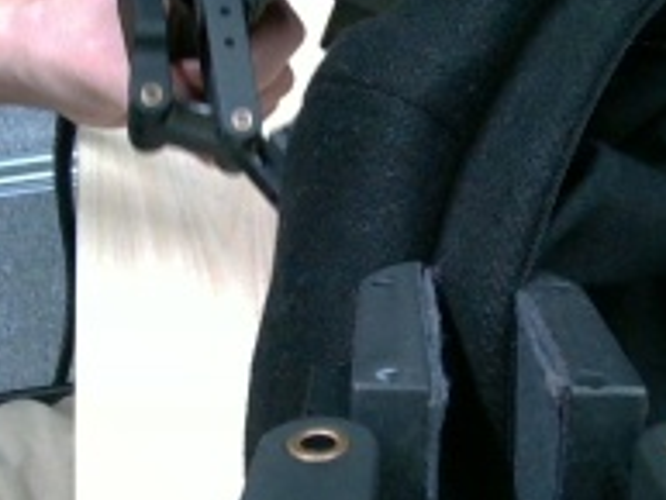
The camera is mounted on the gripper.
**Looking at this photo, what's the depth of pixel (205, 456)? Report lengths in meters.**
0.287 meters.

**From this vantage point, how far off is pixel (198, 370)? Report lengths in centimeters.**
31.0 centimeters.

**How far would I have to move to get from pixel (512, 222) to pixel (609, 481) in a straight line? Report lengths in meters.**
0.035 meters.

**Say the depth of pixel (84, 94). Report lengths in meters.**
0.288 meters.

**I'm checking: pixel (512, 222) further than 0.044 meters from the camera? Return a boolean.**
True

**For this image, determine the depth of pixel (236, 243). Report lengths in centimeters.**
34.9 centimeters.

